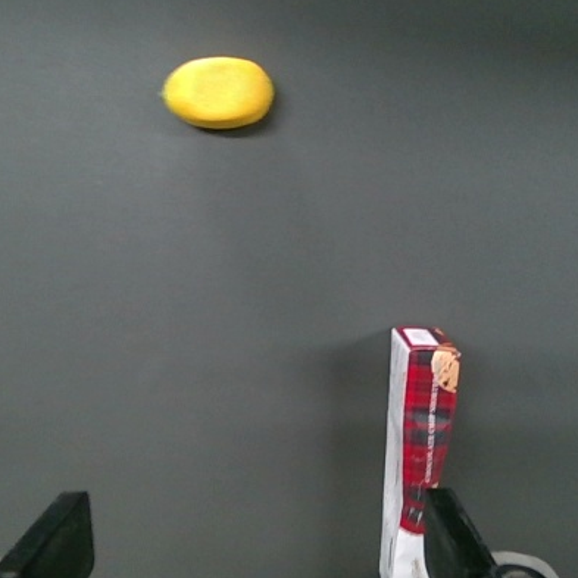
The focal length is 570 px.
Operator: Tell me how far the end effector's fingertips are from the box at (x=424, y=356). Report lengths in cm. Format: JSON
Robot: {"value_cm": 27.8}
